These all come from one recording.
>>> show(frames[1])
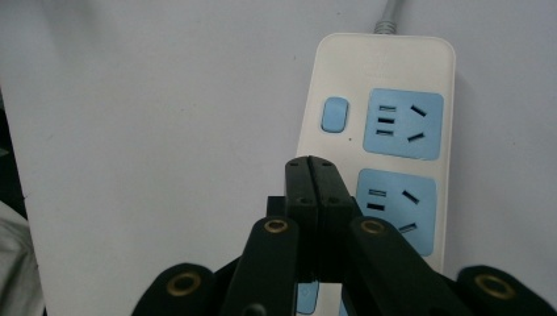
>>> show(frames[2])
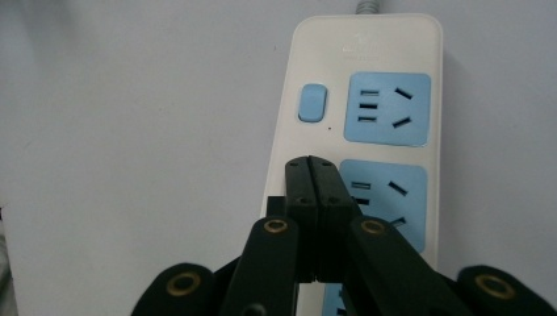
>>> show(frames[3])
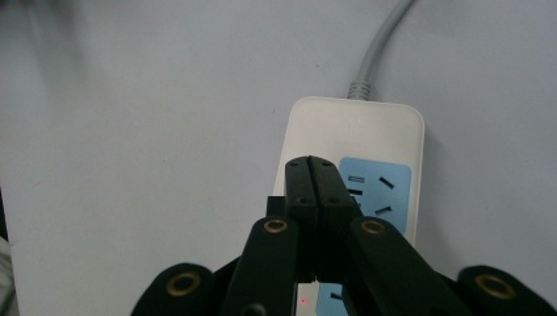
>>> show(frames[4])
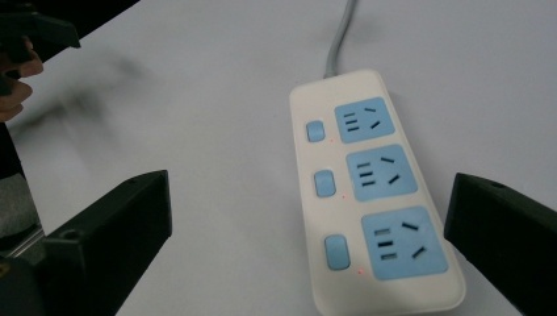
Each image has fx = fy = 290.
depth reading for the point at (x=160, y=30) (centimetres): 42
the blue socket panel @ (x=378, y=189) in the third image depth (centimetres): 14
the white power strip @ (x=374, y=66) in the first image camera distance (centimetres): 15
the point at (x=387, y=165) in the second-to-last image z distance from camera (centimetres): 14
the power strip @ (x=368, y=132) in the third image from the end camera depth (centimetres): 12
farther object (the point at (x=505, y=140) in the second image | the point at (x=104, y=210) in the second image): point at (x=104, y=210) in the second image
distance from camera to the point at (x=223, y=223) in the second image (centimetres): 16
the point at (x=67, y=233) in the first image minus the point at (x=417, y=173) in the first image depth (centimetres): 6
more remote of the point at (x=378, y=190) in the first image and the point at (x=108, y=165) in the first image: point at (x=108, y=165) in the first image
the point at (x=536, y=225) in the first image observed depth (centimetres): 14
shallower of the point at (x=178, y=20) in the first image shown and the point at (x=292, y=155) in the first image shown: point at (x=292, y=155) in the first image shown
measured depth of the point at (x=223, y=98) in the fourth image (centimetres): 29
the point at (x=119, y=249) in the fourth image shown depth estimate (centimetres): 7
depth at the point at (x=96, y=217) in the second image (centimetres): 18
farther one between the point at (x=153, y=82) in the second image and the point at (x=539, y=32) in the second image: point at (x=153, y=82) in the second image
